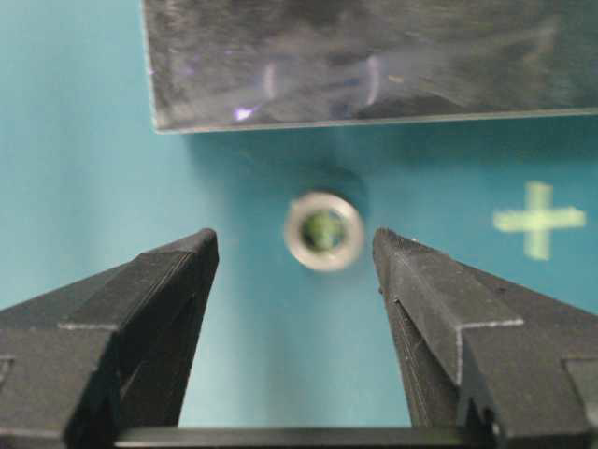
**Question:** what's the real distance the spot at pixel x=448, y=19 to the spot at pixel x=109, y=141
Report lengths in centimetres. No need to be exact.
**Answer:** 11 cm

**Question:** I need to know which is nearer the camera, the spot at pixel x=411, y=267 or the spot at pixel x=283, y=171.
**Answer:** The spot at pixel x=411, y=267

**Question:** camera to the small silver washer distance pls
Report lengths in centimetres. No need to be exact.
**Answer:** 21 cm

